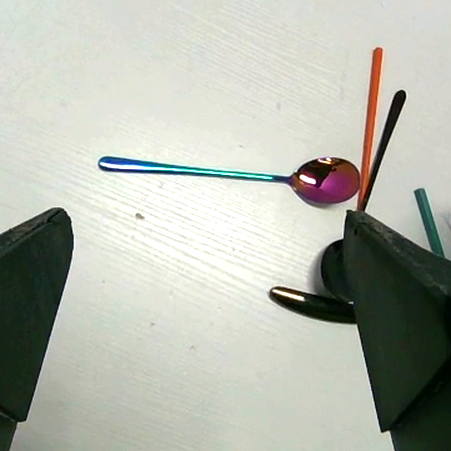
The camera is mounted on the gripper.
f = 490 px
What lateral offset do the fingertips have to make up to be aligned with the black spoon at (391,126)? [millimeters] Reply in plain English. Compared with the fingertips, the black spoon at (391,126) sits off to the side by 159 mm right.
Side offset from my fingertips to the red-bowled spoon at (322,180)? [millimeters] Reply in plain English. I need to move sideways to line up with the red-bowled spoon at (322,180), and the move is 85 mm right.
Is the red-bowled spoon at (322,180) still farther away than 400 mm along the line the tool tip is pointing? No.
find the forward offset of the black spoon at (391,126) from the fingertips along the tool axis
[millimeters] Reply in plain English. Looking down the gripper's axis, the fingertips are behind the black spoon at (391,126) by 233 mm.
